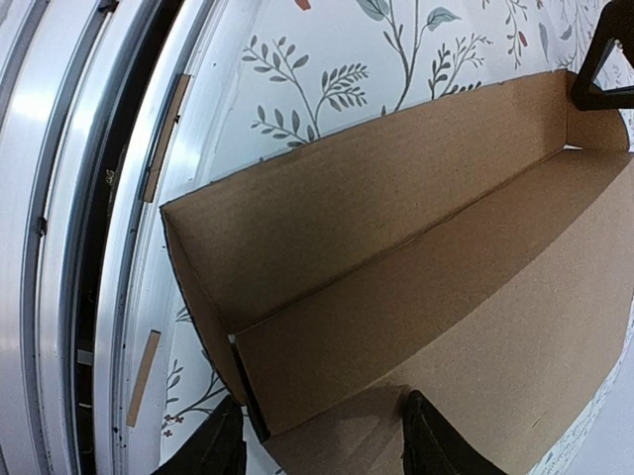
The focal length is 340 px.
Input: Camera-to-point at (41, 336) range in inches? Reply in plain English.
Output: Roughly 4.0 in.
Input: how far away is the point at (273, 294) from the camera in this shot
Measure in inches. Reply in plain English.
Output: About 5.1 in from the camera.
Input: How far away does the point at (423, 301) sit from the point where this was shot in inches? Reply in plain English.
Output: 4.3 in.
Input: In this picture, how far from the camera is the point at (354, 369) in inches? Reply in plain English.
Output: About 3.6 in from the camera.
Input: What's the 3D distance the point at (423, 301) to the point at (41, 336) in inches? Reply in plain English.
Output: About 5.9 in.
